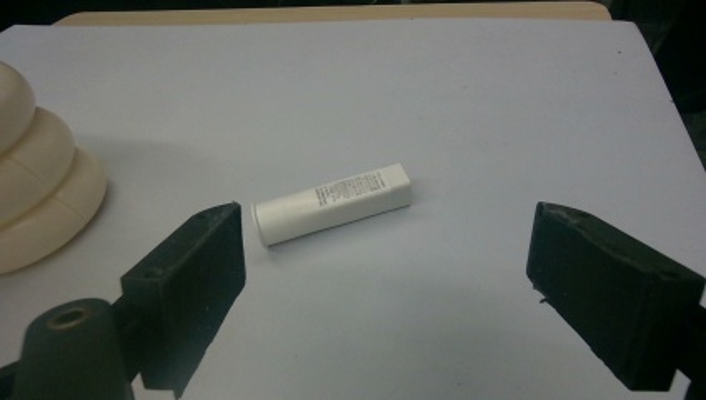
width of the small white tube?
0.023 m
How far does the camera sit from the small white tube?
0.197 m, roughly.
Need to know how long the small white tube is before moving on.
Maybe 0.085 m.
